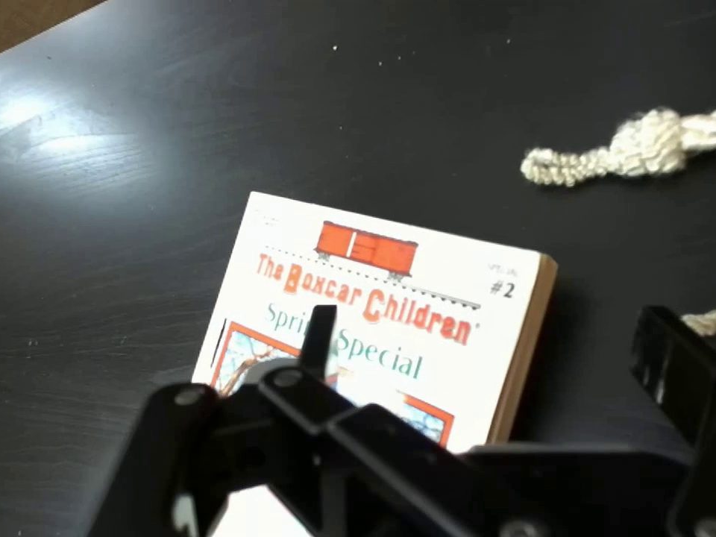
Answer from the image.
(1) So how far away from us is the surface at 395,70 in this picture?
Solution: Approximately 263 millimetres
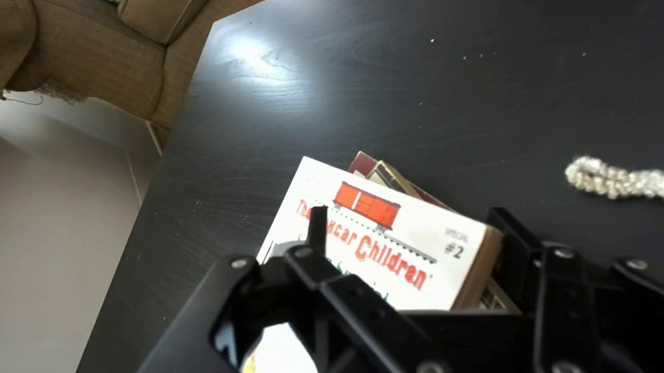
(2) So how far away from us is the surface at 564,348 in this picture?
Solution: Approximately 74 millimetres
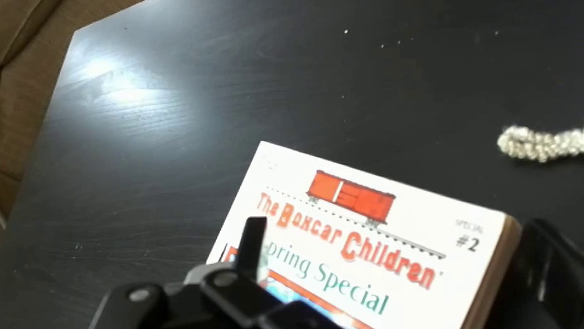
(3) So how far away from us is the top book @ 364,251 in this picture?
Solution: Approximately 185 millimetres
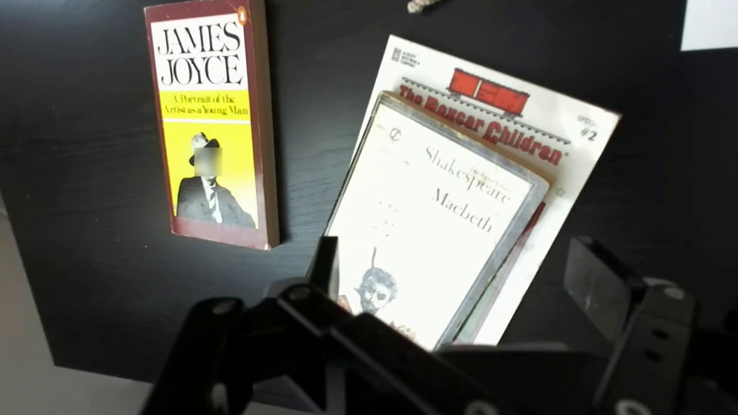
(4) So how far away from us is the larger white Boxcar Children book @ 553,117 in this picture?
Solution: Approximately 220 millimetres
